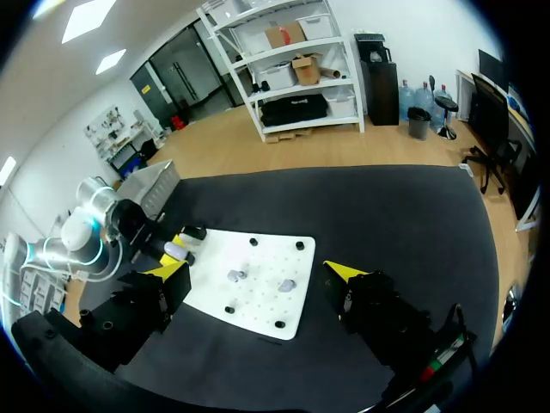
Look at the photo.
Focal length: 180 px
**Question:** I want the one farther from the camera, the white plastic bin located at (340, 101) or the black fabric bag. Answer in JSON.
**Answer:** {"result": "black fabric bag"}

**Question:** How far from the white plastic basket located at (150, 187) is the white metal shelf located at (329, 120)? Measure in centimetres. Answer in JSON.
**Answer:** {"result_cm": 172.0}

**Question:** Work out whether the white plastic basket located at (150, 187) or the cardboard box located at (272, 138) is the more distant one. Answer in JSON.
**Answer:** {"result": "cardboard box"}

